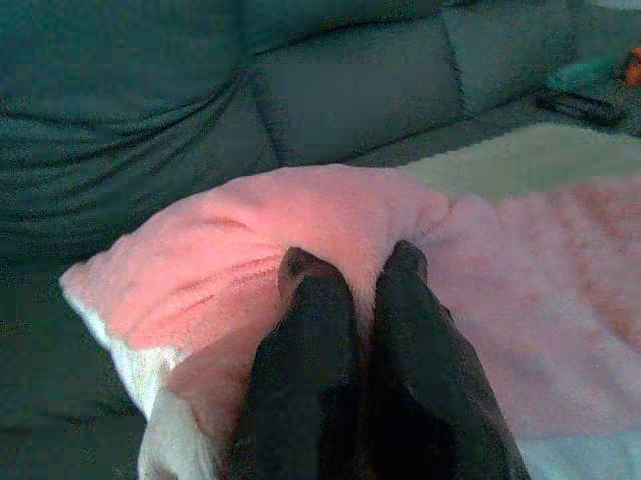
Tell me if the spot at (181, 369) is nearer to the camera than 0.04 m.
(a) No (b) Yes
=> a
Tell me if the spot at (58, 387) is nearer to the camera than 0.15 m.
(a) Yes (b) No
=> b
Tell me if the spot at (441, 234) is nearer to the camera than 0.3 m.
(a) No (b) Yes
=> b
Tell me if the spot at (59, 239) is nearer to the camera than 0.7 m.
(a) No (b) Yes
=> b
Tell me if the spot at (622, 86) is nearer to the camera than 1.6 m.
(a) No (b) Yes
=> b
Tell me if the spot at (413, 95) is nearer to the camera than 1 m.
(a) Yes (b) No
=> a
